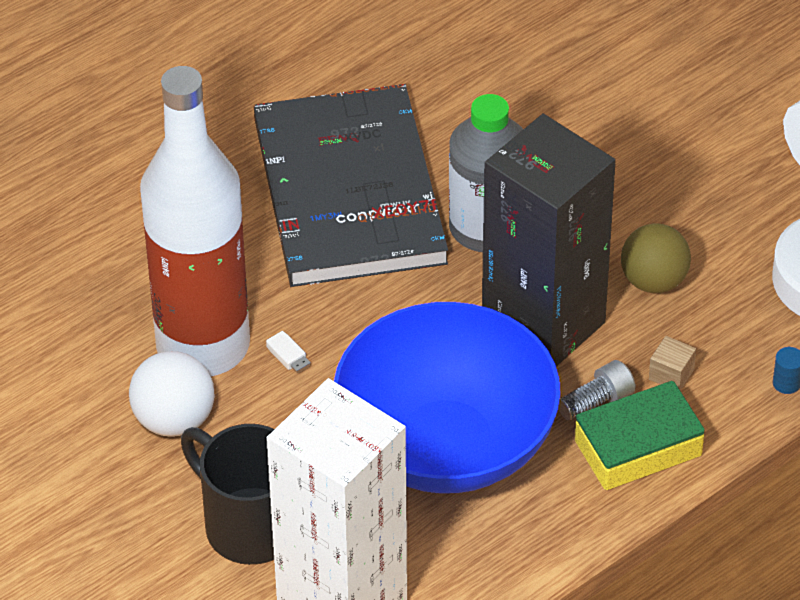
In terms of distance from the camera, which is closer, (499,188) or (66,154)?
(499,188)

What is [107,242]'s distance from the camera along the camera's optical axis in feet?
9.02

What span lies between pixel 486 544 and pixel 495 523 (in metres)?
0.02

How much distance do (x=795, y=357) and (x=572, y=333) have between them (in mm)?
177

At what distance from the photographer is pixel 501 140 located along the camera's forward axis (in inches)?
104.74

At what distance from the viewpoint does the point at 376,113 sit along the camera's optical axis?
281.6 centimetres

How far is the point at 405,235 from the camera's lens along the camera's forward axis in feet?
8.95

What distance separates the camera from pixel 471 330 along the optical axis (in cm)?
263.3

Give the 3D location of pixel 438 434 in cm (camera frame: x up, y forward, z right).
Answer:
(-10.6, 261.2, 3.0)

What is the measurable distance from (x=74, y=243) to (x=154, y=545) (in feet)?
1.04

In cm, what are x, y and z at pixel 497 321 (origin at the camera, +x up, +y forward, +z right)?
(-1.7, 261.8, 7.7)

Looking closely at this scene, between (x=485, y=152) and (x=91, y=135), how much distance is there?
14.59 inches

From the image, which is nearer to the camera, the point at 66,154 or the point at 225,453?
the point at 225,453

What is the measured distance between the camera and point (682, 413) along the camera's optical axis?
258.6cm

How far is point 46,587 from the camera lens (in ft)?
8.28

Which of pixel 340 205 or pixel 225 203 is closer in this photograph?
pixel 225 203

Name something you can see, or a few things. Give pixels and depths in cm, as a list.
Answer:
- block (672, 362): 262.8 cm
- bottle (194, 235): 252.6 cm

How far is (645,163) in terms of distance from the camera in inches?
110.32
